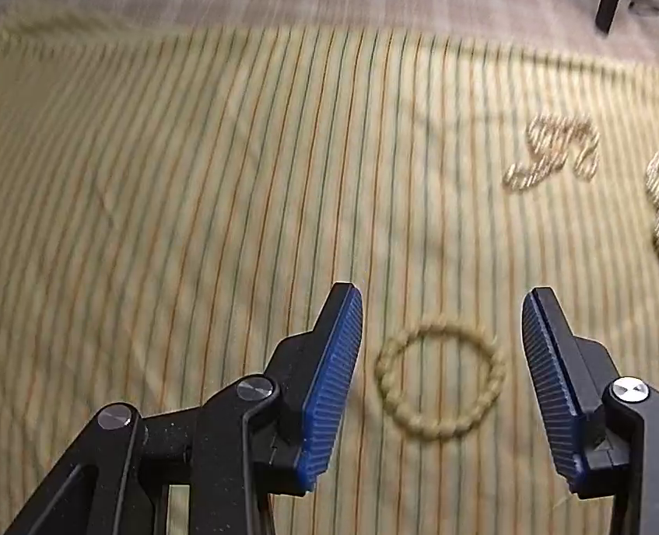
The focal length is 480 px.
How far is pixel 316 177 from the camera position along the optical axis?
0.25 m

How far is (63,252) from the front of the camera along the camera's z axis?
0.740 ft

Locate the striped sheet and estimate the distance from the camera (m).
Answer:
(127, 215), 0.235 m

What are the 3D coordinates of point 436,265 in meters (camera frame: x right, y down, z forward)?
(0.054, -0.001, 0.238)

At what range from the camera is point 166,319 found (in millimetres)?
220

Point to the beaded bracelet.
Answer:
(439, 380)

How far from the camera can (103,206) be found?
0.24 metres

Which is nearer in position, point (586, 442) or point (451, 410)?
point (586, 442)

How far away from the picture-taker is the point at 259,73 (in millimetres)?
272

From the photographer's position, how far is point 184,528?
18.8cm

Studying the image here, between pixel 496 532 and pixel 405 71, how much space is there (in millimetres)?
265

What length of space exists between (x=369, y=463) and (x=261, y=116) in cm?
18.9

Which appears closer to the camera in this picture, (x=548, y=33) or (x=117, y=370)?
(x=117, y=370)

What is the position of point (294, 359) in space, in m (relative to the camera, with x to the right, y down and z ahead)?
(-0.007, 0.019, 0.096)

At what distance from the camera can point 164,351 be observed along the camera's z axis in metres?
0.21

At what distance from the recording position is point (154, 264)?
0.23 metres

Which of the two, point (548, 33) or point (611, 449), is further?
point (548, 33)

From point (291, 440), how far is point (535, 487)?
6.89 inches

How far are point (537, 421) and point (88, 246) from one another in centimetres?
23.8
